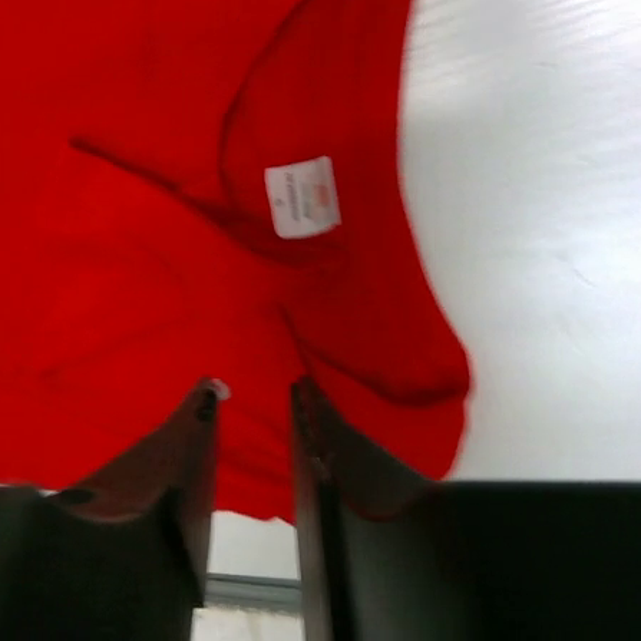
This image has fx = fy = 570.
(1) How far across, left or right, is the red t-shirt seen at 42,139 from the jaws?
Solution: 3.5 inches left
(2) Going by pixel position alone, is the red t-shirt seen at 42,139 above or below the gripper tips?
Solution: above
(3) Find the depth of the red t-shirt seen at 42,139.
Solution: around 9.4 inches
